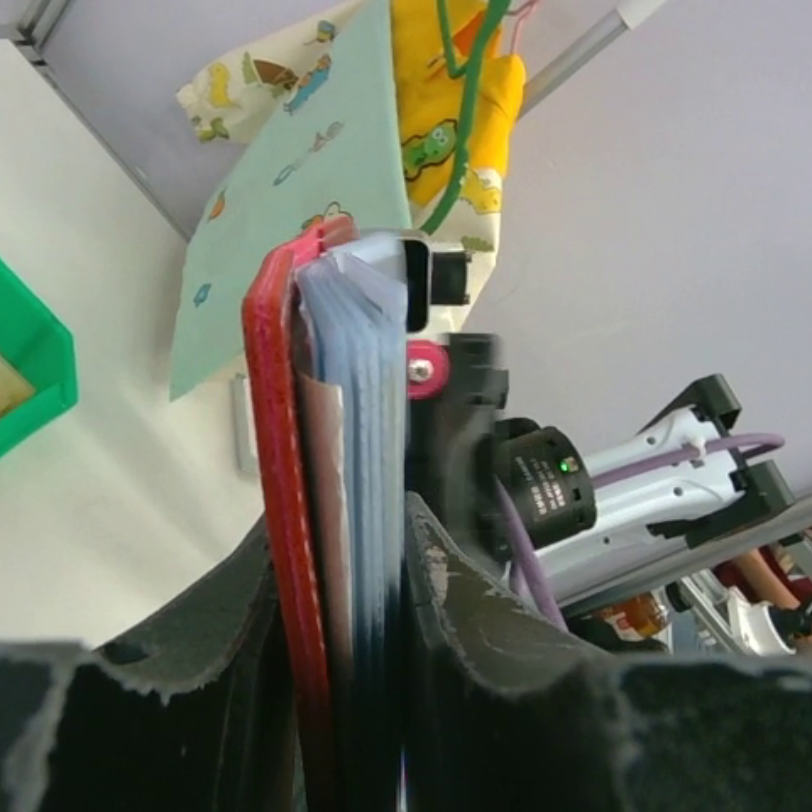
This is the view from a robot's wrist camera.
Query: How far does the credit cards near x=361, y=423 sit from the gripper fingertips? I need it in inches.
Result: 2.7 inches
